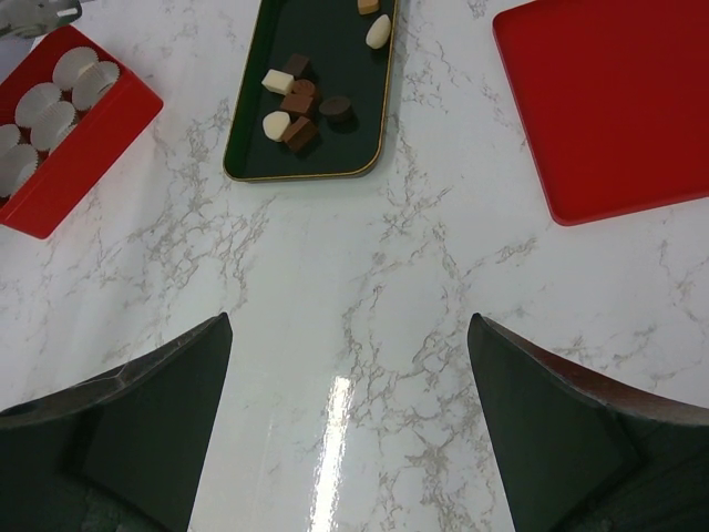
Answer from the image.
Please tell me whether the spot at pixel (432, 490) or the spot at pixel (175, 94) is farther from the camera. spot at pixel (175, 94)
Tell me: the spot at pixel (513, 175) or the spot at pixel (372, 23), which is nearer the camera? spot at pixel (513, 175)
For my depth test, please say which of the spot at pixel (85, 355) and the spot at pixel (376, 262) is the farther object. spot at pixel (85, 355)
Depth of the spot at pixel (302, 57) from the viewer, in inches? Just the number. 20
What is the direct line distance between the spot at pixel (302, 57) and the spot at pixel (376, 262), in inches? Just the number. 10
